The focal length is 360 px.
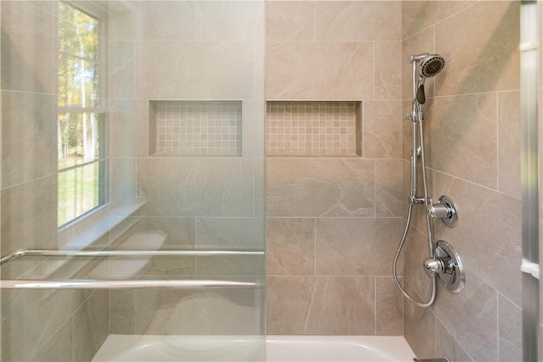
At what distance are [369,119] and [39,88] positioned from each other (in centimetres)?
142

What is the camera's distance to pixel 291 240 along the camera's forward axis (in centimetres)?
186

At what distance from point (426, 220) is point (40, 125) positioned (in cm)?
147

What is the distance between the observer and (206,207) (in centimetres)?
93

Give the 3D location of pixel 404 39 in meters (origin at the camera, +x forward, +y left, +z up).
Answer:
(1.78, -0.66, 0.71)

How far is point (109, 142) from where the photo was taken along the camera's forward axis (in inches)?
35.6

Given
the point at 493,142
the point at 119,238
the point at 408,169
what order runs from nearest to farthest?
the point at 119,238
the point at 493,142
the point at 408,169

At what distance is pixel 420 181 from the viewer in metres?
1.65

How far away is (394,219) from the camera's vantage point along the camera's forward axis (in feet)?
6.07

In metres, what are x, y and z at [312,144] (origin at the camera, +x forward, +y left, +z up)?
(1.92, -0.22, 0.20)

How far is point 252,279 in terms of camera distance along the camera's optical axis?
0.94m

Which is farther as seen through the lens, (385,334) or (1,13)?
(385,334)

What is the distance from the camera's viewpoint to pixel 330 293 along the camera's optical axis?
6.13ft

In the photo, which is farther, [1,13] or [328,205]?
[328,205]

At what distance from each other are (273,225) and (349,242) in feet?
1.34

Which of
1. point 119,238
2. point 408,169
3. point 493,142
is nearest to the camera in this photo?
point 119,238

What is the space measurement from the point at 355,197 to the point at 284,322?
752 millimetres

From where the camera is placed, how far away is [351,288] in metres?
1.87

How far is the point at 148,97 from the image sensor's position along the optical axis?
905mm

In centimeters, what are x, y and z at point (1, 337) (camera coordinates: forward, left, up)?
(93, 70, -41)

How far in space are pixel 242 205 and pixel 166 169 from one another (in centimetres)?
21

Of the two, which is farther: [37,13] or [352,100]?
[352,100]

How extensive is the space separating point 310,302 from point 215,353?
103 centimetres
